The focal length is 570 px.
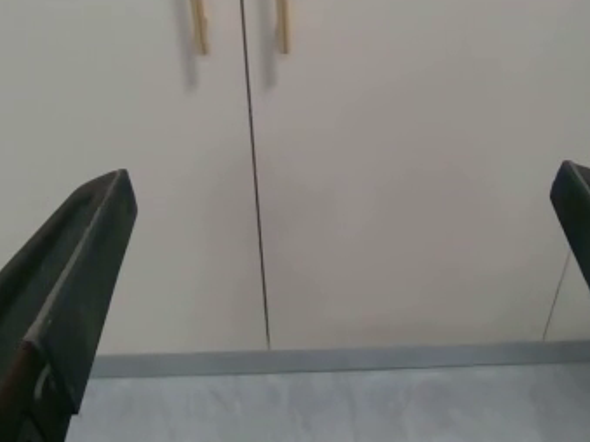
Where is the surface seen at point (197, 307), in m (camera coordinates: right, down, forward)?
(-0.133, 0.117, 0.769)

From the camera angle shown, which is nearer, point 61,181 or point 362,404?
point 61,181

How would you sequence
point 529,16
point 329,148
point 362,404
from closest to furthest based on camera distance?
point 529,16 < point 329,148 < point 362,404

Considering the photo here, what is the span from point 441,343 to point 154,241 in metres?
0.429

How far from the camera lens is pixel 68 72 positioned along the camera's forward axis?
1.903 feet

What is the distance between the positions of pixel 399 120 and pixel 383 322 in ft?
1.007

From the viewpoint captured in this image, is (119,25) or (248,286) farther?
(248,286)

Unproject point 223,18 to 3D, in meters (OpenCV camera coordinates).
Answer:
(-0.071, -0.197, 0.550)

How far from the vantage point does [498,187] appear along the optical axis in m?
0.666

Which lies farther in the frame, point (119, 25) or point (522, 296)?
point (522, 296)

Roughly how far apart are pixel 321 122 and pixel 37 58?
0.974 ft

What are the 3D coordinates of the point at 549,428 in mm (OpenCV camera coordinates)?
(370, 304, 826)

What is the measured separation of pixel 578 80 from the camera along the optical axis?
591mm

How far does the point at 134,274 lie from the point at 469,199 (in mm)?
429

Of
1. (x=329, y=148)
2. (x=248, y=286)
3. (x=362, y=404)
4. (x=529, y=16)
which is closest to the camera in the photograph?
(x=529, y=16)

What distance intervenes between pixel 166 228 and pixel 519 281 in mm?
464

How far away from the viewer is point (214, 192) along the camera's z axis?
0.664 m

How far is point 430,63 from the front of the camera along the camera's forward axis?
57.9 cm

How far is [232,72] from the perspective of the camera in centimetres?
58.2

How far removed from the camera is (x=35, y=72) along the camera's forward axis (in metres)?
0.580

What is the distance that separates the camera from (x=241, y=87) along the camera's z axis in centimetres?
59.1

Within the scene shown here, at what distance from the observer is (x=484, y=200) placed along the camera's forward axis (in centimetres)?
67.7

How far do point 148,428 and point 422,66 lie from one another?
0.636 metres
